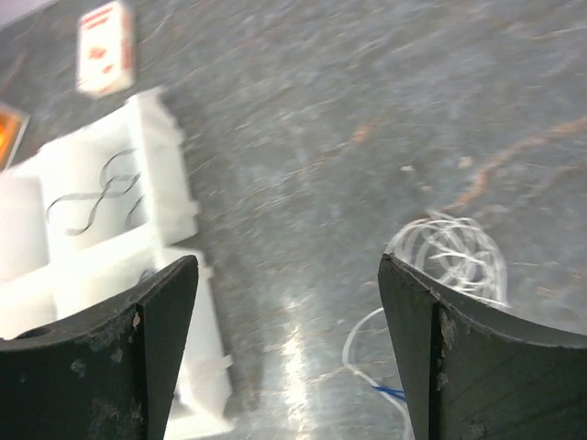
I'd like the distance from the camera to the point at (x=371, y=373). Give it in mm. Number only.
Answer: 306
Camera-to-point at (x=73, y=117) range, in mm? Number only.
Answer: 489
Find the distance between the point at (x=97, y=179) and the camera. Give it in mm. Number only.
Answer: 410
